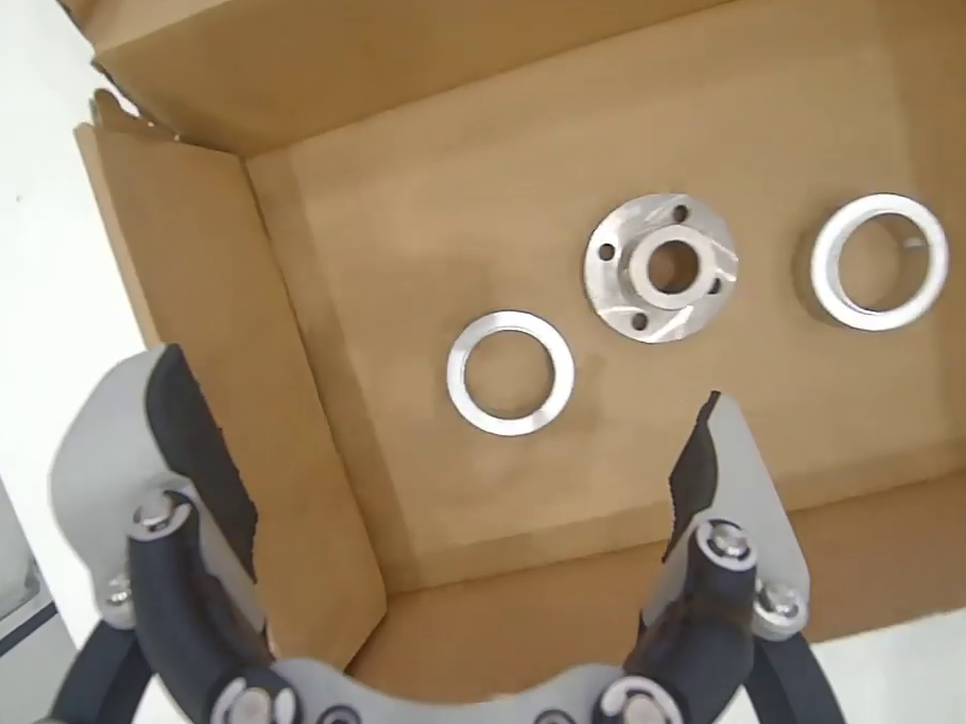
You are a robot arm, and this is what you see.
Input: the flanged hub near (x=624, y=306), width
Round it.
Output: Around 6 centimetres.
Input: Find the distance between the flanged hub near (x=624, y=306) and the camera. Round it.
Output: Around 20 centimetres.
